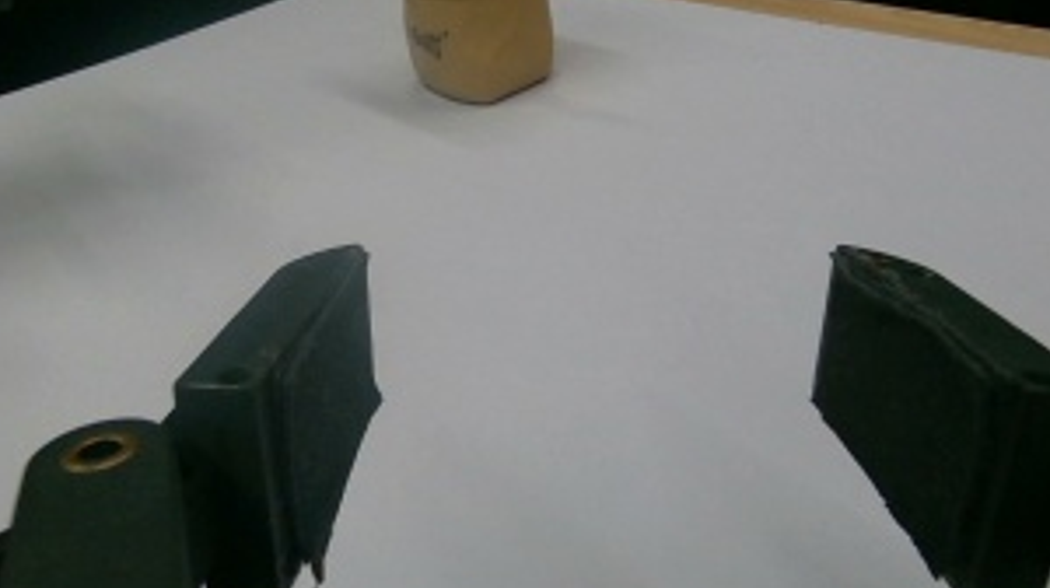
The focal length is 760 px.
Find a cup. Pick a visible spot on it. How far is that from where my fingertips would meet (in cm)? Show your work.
Where the fingertips would meet: at (590, 313), depth ≈ 11.2 cm
Cup: at (477, 15), depth ≈ 37.4 cm
Forward = object depth - fingertip depth = 37.4 - 11.2 = 26.2 cm
Right of the fingertips ≈ -3.5 cm
Down from the fingertips ≈ -13.1 cm
Distance = sqrt(forward^2 + right^2 + down^2) = sqrt(26.2^2 + (-3.5)^2 + (-13.1)^2) = 29.5 cm
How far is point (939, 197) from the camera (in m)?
0.284
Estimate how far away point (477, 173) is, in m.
0.341
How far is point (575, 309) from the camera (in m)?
0.258
